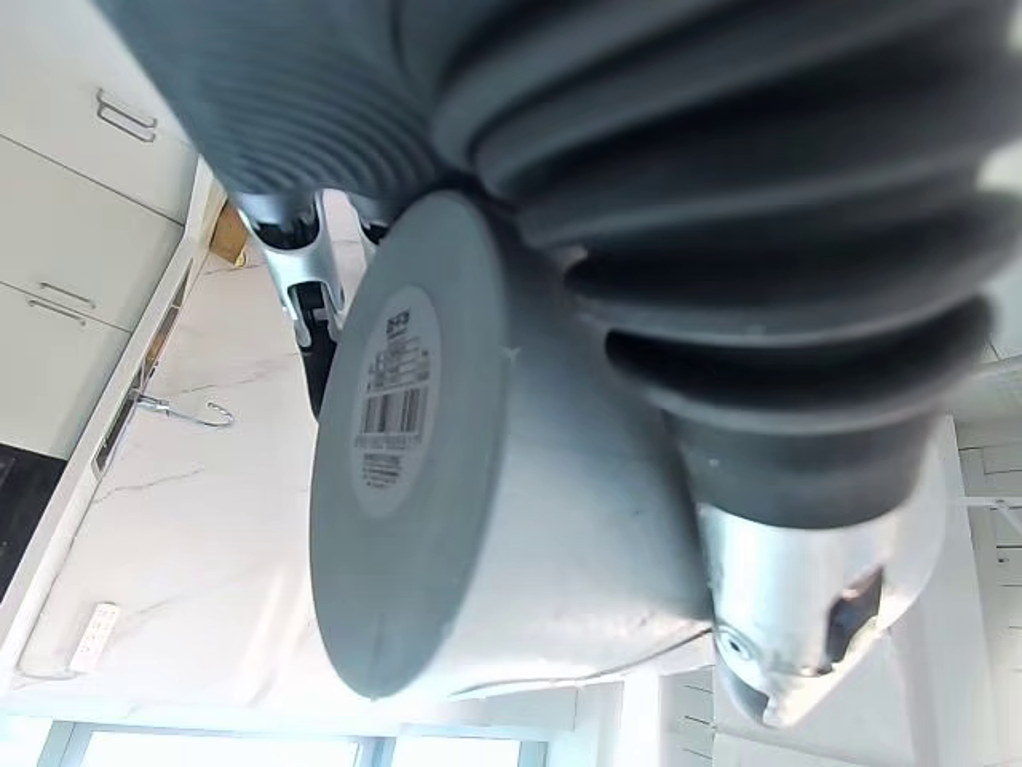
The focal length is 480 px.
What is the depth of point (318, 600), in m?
0.10
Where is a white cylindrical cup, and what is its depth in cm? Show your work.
Location: (545, 528)
Endpoints: (455, 192), (520, 678)
Size in the image = sqrt((520 - 455)^2 + (678 - 192)^2) = 490 px
Actual size: about 7.5 cm
Depth = focal length * actual size / size in the image = 480 * 7.5 / 490 = 7.3 cm
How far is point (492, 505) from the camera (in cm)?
6.5
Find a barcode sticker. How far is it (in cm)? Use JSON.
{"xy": [388, 398], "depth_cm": 8.9}
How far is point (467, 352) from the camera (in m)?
0.07
